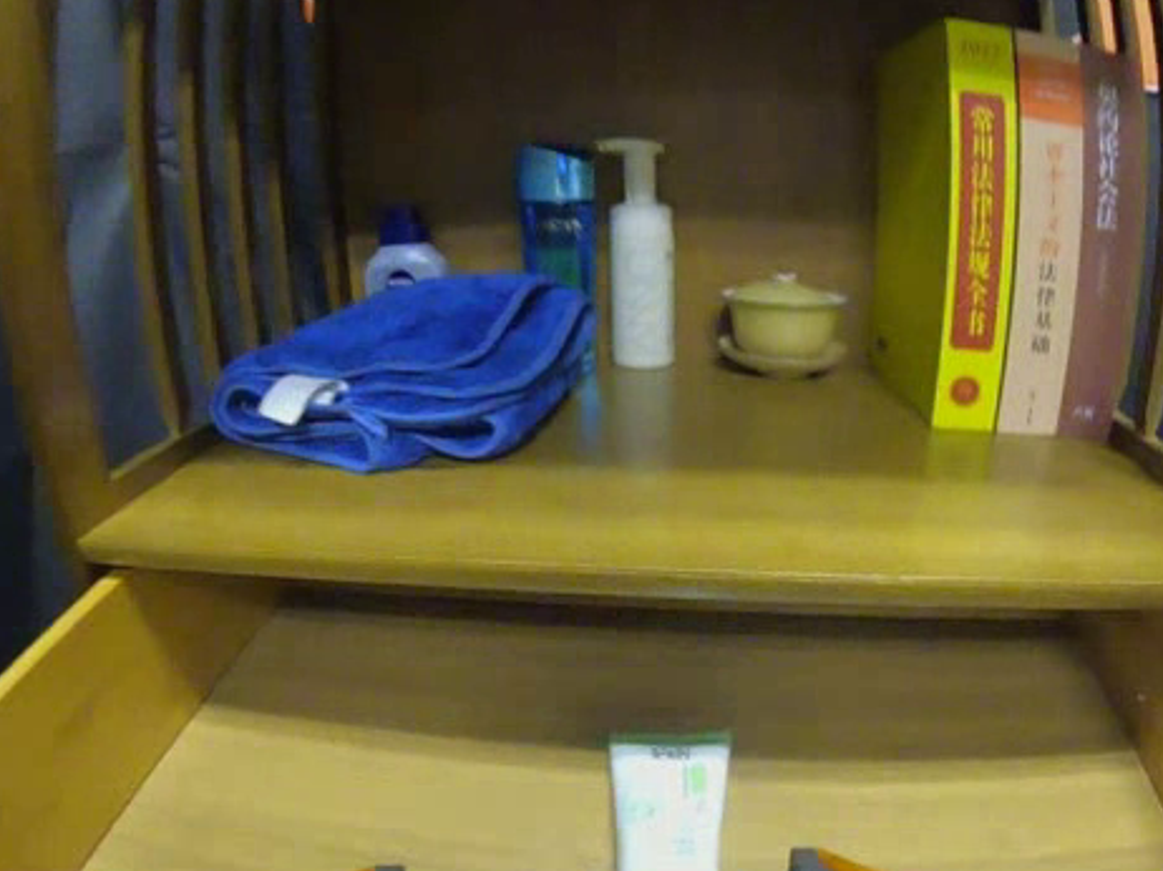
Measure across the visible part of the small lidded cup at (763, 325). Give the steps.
Real span ≈ 8.9 cm
Edge pixels: (718, 325), (842, 325)
Apparent span = 842 − 718 = 124 px
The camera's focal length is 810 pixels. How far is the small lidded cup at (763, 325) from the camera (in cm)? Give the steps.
Depth = focal length × real span ÷ apparent span = 810 × 8.9 ÷ 124 = 58.1 cm
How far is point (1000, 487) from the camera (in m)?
0.380
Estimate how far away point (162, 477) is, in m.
0.404
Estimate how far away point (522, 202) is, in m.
0.554
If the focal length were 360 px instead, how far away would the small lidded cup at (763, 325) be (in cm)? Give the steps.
Depth = focal length × real span ÷ apparent span = 360 × 8.9 ÷ 124 = 25.8 cm
